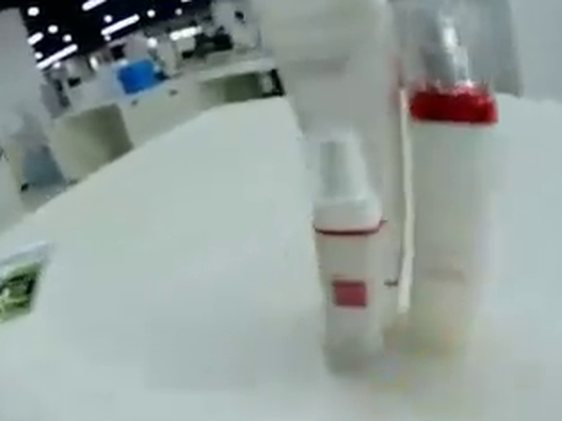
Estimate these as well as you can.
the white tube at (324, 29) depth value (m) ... 0.139
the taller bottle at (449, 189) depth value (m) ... 0.136
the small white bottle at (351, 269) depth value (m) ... 0.148
